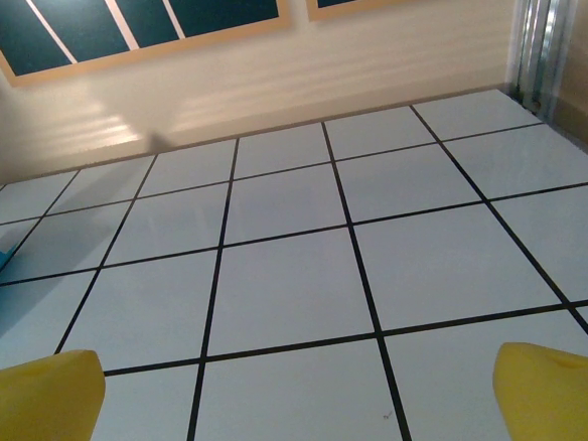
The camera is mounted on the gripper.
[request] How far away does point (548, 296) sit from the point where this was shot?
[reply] about 0.219 meters
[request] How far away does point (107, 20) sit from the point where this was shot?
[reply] about 0.417 meters
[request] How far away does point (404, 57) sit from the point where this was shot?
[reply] about 0.452 meters
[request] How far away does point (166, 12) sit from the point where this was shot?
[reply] about 0.416 meters
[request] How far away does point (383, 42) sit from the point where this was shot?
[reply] about 0.442 meters
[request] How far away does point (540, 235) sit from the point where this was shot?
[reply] about 0.256 meters
